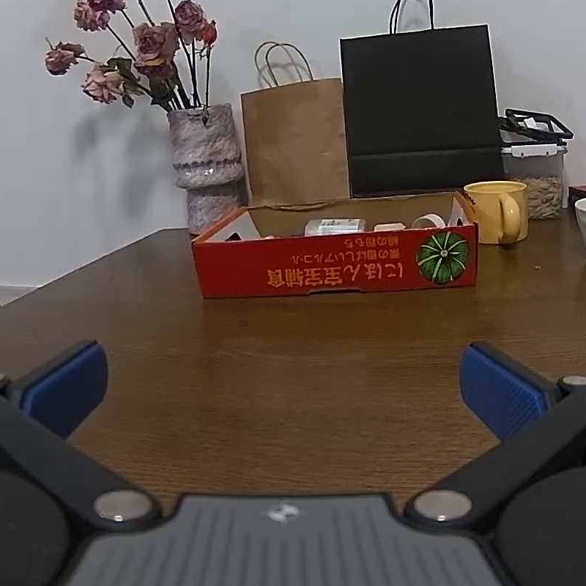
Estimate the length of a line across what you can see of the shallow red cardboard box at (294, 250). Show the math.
Actual size ≈ 32.5 cm
Edges: (194, 258), (476, 238)
Apparent size = √((476 − 194)² + (258 − 238)²) = 283 px
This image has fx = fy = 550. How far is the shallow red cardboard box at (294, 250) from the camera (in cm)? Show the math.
Distance from the camera = focal length × actual size ÷ apparent size = 550 × 32.5 ÷ 283 = 63.2 cm
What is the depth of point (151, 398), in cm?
41.8
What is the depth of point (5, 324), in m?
0.624
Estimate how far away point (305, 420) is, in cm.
36.2
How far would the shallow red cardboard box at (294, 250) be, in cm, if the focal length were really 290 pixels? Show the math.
Distance from the camera = focal length × actual size ÷ apparent size = 290 × 32.5 ÷ 283 = 33.3 cm
